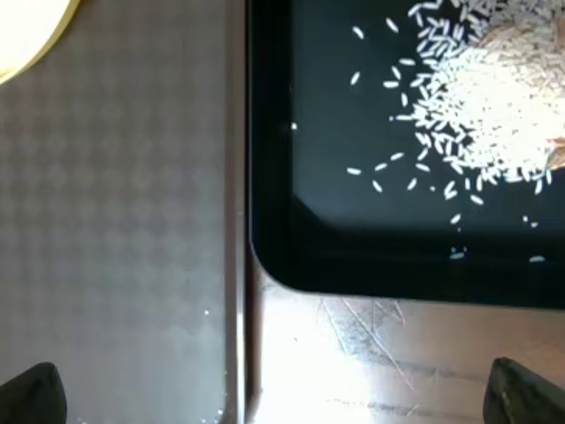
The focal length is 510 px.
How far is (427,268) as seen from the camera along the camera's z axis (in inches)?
9.49

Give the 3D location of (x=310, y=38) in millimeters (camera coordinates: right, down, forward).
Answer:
(13, -82, 240)

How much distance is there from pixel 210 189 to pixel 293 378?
0.360 feet

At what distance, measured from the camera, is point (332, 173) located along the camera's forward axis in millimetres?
247

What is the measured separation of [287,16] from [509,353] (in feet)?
0.63

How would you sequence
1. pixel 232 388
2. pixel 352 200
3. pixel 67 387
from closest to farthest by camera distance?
pixel 352 200 < pixel 232 388 < pixel 67 387

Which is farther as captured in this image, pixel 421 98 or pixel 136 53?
pixel 136 53

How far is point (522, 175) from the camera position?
22.8 centimetres

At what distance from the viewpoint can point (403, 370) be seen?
25.6cm

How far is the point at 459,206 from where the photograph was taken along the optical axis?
236mm

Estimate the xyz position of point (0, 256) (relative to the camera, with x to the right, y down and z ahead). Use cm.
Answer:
(-17.0, 2.7, 29.8)

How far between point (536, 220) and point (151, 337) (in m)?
0.21

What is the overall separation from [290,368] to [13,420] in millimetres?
205

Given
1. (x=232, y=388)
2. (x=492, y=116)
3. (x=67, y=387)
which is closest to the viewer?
(x=492, y=116)

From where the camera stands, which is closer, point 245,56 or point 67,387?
point 245,56

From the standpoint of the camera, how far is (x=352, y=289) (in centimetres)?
22.2

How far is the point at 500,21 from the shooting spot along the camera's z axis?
22.1 cm

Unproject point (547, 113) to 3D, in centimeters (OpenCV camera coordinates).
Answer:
(11.4, -4.2, 22.1)

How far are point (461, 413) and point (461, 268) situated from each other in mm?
76

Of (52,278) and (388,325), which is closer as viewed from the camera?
(388,325)

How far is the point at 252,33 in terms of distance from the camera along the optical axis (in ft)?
0.76

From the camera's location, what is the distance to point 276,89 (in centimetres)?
24.3

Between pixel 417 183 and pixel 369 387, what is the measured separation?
10.8 centimetres
